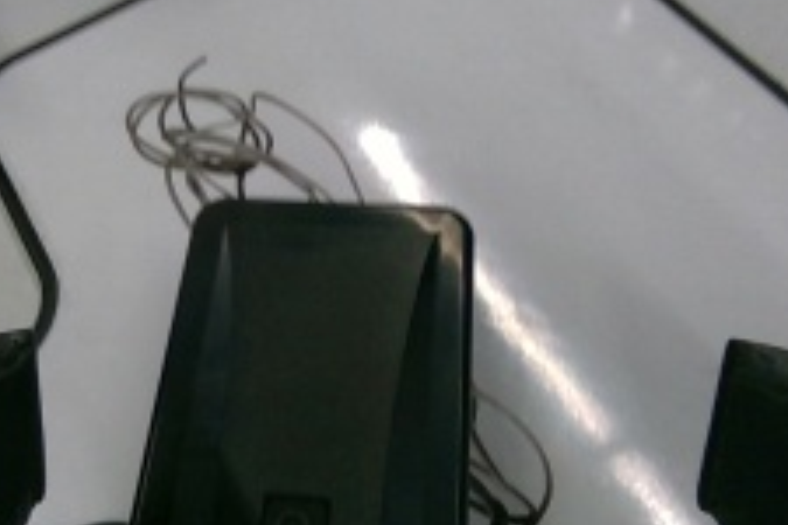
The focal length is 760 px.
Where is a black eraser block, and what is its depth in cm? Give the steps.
Position in the image: (295, 463)
Edges: (145, 462), (467, 471)
Size in the image = √((467 − 145)² + (471 − 462)²) = 322 px
Actual size ≈ 4.8 cm
Depth = focal length × actual size ÷ size in the image = 760 × 4.8 ÷ 322 = 11.3 cm
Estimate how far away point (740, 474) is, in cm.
8.5
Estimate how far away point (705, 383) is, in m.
0.142
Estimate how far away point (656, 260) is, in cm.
15.4
